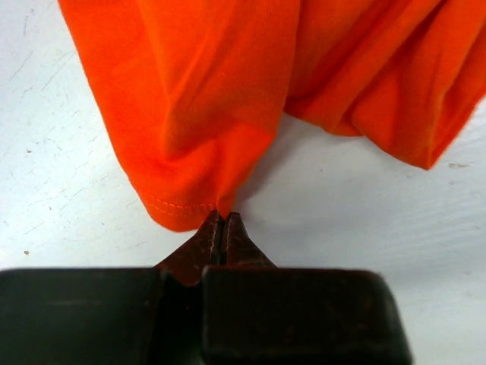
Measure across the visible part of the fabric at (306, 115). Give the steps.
Physical span ≈ 15.1 cm
Edge pixels: (102, 115), (468, 115)
Span in pixels = 468 − 102 = 366 px
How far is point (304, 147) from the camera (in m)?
0.132
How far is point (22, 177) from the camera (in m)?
0.211
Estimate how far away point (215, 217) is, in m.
0.133
